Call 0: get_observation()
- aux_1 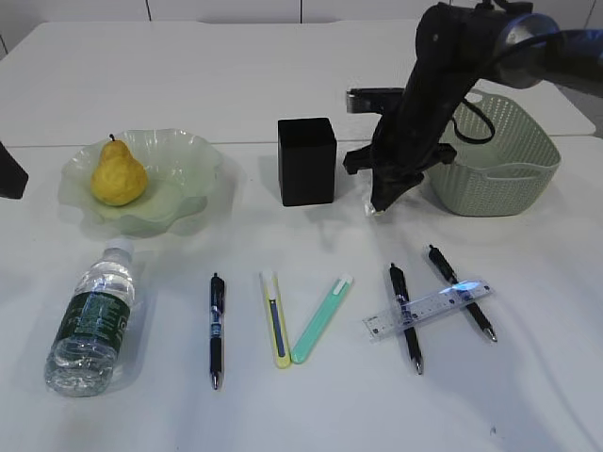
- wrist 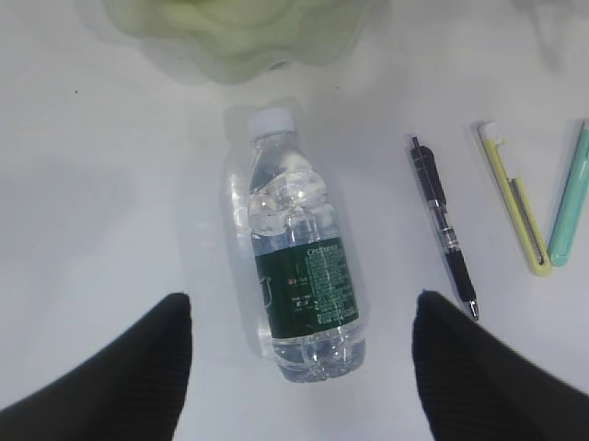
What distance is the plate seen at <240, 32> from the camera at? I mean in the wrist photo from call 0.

34.9 centimeters.

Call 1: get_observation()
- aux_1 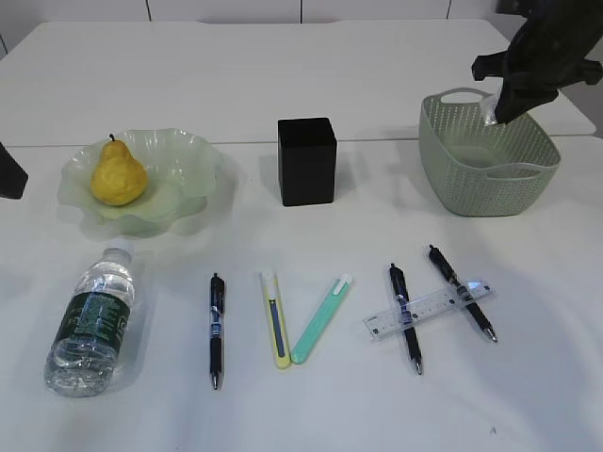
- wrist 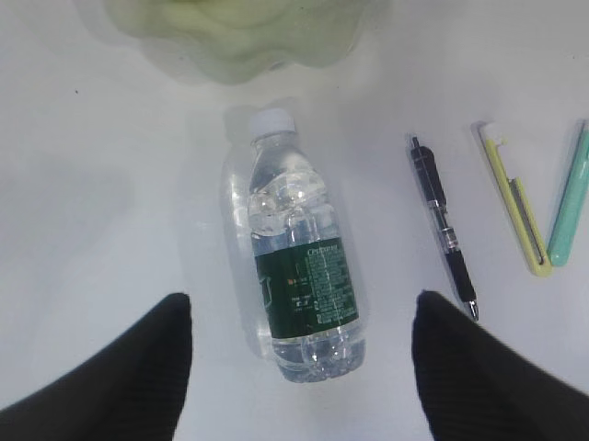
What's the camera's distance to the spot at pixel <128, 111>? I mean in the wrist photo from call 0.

33.0 centimeters.

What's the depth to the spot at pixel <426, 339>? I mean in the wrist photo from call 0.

10.8 centimeters.

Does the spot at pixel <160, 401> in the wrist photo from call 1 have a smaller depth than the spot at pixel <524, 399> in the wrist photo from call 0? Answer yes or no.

No.

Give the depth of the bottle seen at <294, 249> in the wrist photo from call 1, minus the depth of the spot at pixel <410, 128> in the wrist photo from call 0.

-8.4 centimeters.

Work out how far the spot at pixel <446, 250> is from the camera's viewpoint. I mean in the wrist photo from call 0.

34.5 centimeters.

